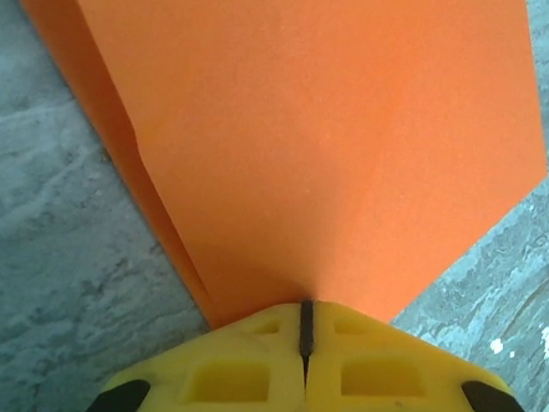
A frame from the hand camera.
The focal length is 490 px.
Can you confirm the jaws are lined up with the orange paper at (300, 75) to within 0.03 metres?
No
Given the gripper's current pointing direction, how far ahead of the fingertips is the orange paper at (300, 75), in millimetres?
Approx. 7 millimetres
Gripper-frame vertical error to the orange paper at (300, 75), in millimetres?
48 millimetres up
